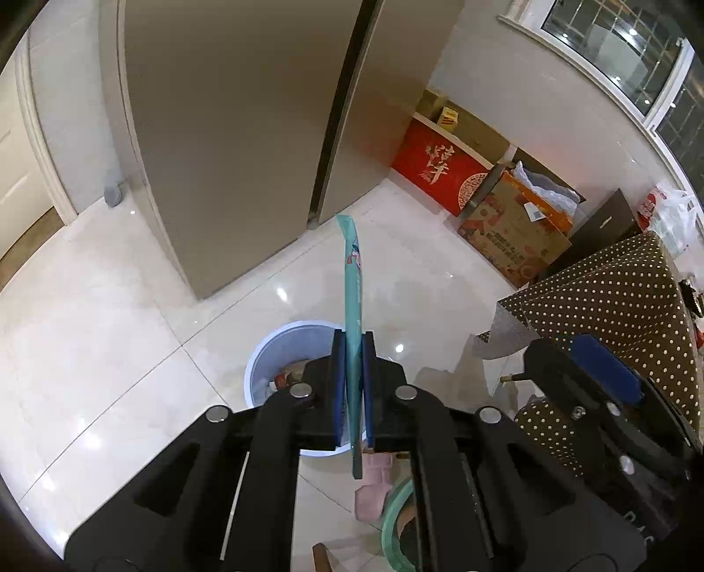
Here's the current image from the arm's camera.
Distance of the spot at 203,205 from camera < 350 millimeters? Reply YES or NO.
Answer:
NO
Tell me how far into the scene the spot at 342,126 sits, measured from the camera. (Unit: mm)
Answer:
around 607 millimeters
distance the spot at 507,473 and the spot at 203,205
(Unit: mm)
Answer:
around 549 millimeters
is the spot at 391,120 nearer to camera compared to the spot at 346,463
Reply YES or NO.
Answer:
NO
